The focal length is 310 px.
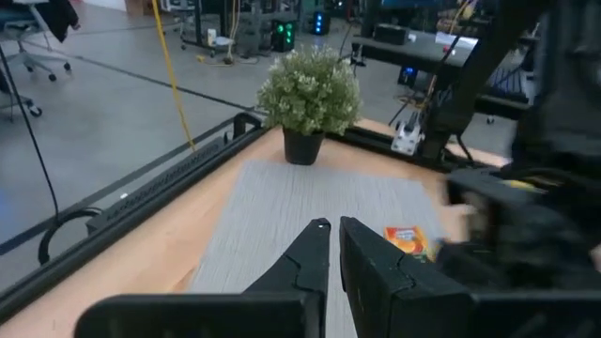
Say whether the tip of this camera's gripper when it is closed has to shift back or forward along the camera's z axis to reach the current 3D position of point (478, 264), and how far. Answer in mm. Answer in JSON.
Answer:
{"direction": "forward", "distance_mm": 97}

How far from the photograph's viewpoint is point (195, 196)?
1.637 feet

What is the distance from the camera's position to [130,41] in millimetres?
4289

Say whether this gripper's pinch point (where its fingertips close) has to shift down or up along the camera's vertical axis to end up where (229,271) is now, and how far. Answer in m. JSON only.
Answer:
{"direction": "down", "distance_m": 0.108}

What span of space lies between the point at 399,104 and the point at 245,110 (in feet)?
5.47

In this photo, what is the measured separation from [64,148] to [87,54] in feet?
7.39

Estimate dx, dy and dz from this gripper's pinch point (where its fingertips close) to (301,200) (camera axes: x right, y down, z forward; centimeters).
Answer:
(-1.2, 3.0, 41.6)

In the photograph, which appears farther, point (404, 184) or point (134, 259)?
point (404, 184)

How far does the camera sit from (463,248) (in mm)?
220

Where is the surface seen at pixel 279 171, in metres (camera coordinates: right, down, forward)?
(-0.046, -0.001, 0.590)

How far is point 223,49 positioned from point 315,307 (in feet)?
15.01

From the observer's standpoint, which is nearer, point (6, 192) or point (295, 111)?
point (295, 111)

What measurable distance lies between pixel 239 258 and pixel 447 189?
0.939ft

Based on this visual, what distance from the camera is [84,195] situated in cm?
167.2

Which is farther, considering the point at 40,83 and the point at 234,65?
the point at 234,65

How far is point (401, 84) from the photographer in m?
3.94

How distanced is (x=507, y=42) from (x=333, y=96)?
26.9 centimetres

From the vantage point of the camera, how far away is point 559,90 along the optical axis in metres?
0.27

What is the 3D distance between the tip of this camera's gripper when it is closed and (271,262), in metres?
0.32

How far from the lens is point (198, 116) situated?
2.67 m

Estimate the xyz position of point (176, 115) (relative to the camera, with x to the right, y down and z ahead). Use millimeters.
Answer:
(-1101, -487, 2628)

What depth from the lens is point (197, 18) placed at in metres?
4.07

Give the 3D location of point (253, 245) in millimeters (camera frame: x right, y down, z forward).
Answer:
(-70, 103, 426)

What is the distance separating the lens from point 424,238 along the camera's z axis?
480 millimetres

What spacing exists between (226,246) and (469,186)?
32.2 cm

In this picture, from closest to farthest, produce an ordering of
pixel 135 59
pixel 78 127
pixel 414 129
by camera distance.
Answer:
pixel 414 129, pixel 78 127, pixel 135 59

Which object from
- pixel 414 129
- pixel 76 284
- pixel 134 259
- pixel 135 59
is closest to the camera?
pixel 76 284
